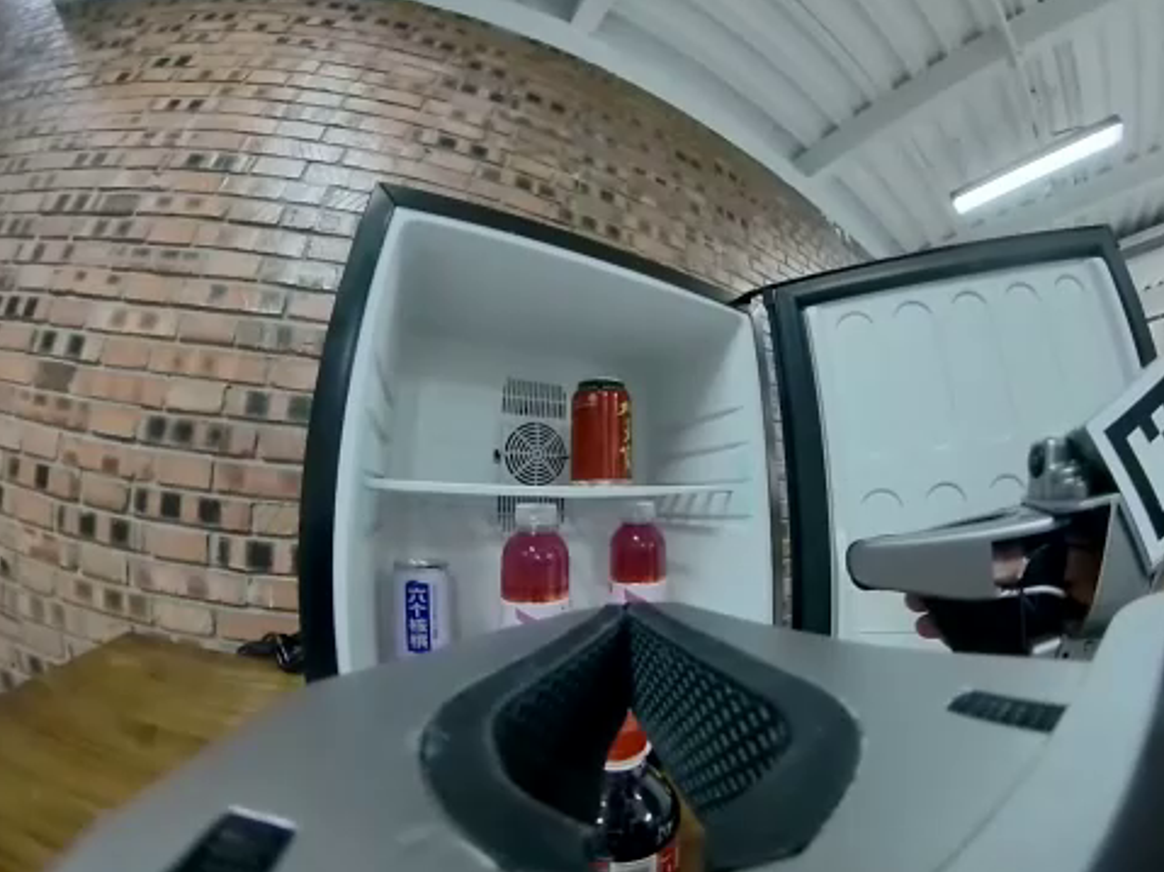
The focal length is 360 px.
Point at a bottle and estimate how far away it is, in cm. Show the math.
Position in the image: (535, 564)
Endpoints: (501, 564), (567, 564)
Apparent size = 567 - 501 = 66 px
True size ≈ 5.9 cm
Depth = focal length * true size / apparent size = 360 * 5.9 / 66 = 32.2 cm
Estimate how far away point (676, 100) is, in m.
1.204
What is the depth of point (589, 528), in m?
0.478
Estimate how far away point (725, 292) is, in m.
0.401
